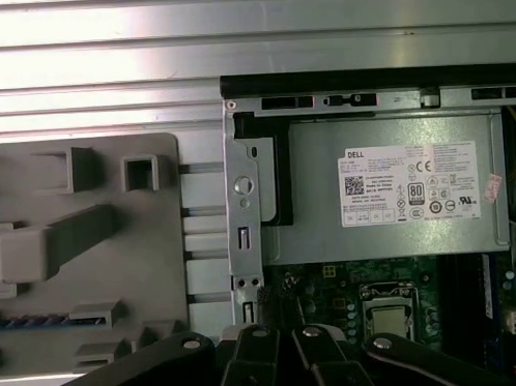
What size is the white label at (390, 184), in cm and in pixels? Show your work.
True size: about 7.6 cm
Edges: (340, 188), (477, 179)
Apparent size = sqrt((477 - 340)^2 + (188 - 179)^2) = 137 px
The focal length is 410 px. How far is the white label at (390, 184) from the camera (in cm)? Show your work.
Distance = focal length * true size / apparent size = 410 * 7.6 / 137 = 22.7 cm
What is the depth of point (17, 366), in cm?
36.3
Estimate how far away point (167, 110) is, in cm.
37.9
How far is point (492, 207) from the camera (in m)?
0.224
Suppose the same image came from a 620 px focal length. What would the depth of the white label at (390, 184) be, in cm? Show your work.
Distance = focal length * true size / apparent size = 620 * 7.6 / 137 = 34.4 cm
